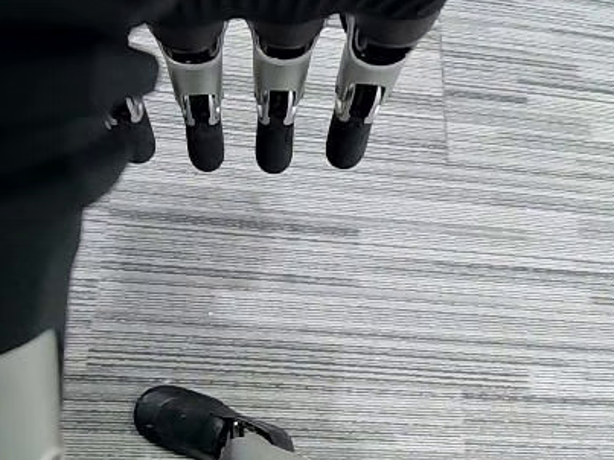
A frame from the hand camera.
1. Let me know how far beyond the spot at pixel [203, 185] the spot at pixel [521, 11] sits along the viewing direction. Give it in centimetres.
I'd say 21.4 cm.
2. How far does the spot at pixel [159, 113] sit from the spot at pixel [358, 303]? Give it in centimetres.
My estimate is 36.3 cm.
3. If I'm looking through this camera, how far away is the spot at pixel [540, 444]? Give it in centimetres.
Looks like 61.8 cm.
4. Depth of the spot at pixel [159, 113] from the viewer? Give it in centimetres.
63.4 cm or so.
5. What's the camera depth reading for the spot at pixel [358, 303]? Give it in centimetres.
The spot at pixel [358, 303] sits about 61.8 cm away.
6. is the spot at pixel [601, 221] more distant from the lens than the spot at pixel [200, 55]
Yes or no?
yes
